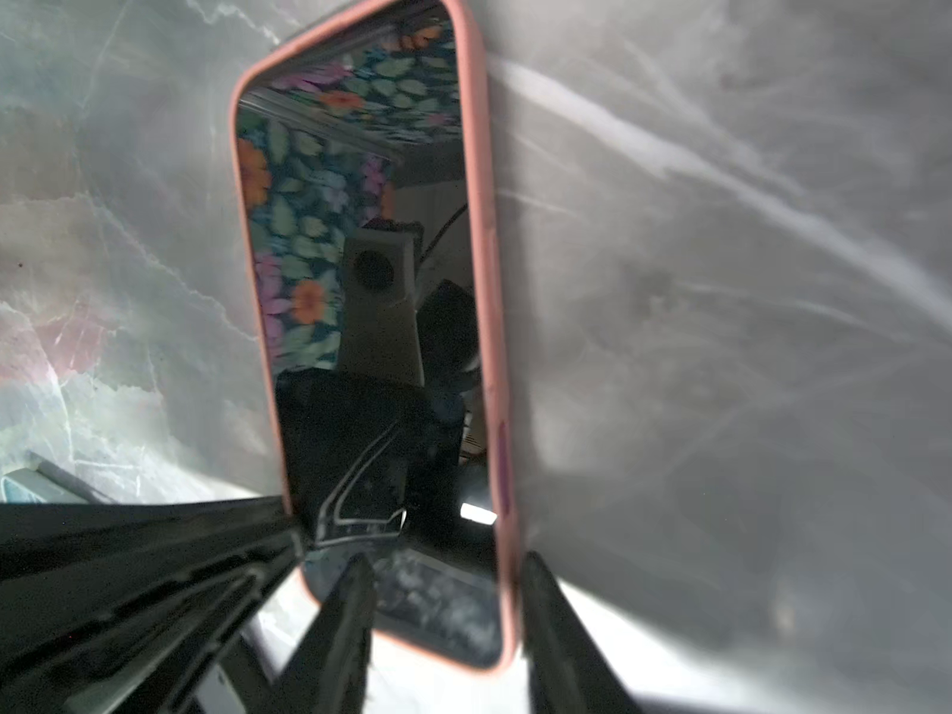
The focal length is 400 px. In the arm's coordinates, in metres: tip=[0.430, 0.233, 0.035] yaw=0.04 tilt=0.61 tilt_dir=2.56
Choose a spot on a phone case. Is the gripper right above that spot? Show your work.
Phone case: at (489, 278)
Going straight down, the gripper lands at: (434, 572)
Offset right in the picture ≈ 0.010 m
Offset up in the picture ≈ 0.064 m
Picture right, in the arm's axes = (cos(yaw), sin(yaw)) = (cos(0.04), sin(0.04)) = (0.999, 0.040)
Picture up, in the arm's axes = (-sin(yaw), cos(yaw)) = (-0.040, 0.999)
Move = offset right × picture right + offset up × picture up = 0.010 × (0.999, 0.040) + 0.064 × (-0.040, 0.999) = (0.007, 0.064) m
New position = tip + move = (0.430, 0.233) + (0.007, 0.064) = (0.437, 0.297) m
Length of the move = √(0.007² + 0.064²) = 0.064 m
Lined up (within 0.02 m)? 0.064 ≥ 0.02, so no
